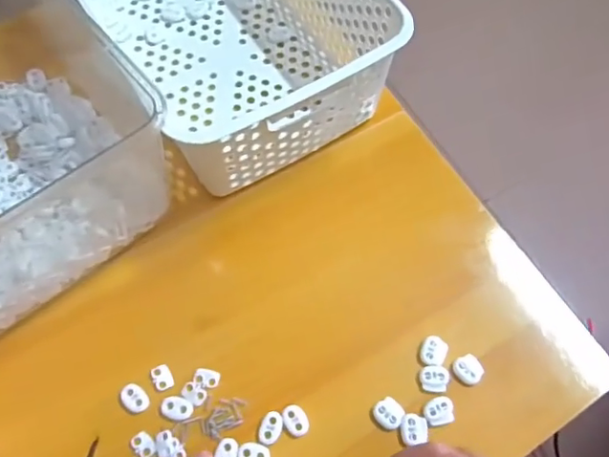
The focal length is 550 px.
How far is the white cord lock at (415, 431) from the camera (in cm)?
39.9
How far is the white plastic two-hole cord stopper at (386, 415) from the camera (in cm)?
40.2
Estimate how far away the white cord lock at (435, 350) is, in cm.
42.4
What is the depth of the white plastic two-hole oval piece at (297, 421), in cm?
39.9
